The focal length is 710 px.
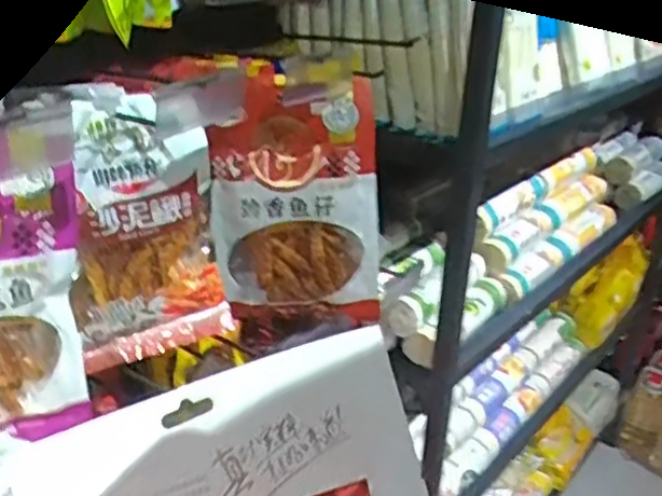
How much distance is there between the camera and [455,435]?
136.0 cm

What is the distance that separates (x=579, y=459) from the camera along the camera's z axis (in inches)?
82.19

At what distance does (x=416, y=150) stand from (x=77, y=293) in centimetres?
53.7

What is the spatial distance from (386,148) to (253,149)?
37.6cm

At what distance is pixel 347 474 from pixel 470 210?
2.744 feet

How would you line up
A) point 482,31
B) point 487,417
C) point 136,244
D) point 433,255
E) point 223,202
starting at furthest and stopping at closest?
1. point 487,417
2. point 433,255
3. point 482,31
4. point 223,202
5. point 136,244

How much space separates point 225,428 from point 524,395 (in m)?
1.409

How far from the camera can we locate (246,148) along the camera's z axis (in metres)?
0.765

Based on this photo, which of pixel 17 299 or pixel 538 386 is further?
pixel 538 386

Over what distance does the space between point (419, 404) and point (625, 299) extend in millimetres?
1089

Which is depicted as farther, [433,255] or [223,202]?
[433,255]

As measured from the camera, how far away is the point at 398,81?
1.016 metres

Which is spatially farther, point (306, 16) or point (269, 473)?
point (306, 16)

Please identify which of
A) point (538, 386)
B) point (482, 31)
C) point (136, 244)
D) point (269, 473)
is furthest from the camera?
point (538, 386)

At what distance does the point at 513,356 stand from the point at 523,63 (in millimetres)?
700

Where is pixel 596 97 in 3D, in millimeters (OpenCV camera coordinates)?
(559, -316, 1489)

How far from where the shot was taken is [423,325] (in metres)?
1.104

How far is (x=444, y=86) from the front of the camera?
97.8 centimetres

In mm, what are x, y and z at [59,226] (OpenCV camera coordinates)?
(-227, -18, 593)

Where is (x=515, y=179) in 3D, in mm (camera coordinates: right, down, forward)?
(383, -142, 1467)

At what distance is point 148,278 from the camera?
2.357 feet

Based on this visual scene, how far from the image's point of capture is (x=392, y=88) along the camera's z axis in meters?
1.021

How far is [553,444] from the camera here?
2030 millimetres
